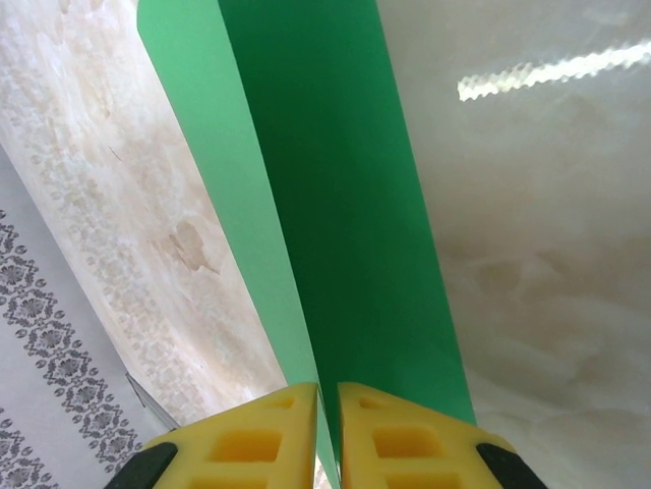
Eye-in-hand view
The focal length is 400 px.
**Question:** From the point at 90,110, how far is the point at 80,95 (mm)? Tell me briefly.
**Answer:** Best guess: 9 mm.

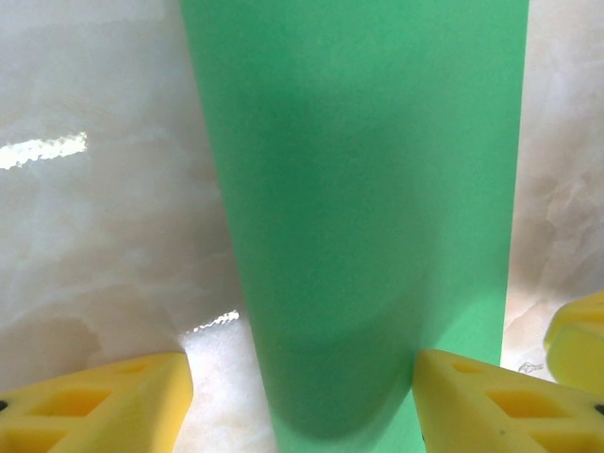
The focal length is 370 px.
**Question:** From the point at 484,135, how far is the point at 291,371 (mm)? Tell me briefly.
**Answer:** Best guess: 81 mm.

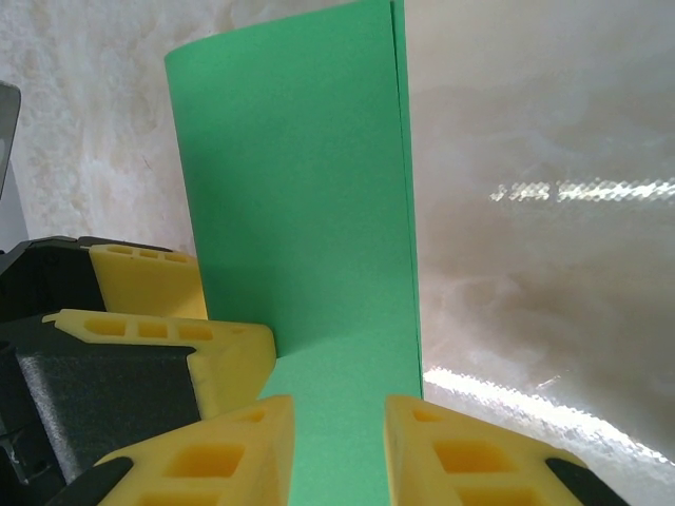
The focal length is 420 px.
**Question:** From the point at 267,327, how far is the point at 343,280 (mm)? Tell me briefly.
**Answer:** Best guess: 31 mm.

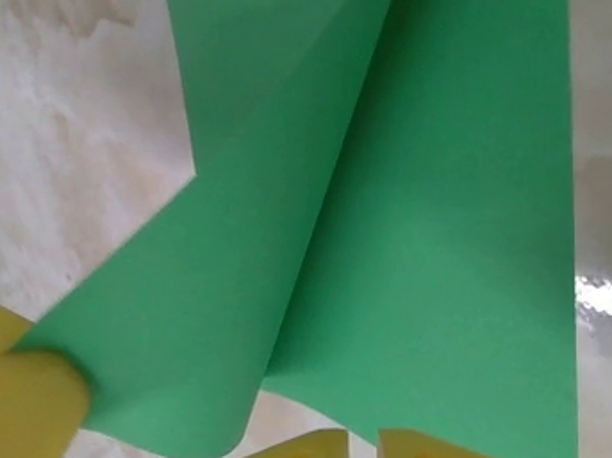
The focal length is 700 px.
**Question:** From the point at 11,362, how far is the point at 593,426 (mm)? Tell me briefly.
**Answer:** Best guess: 88 mm.

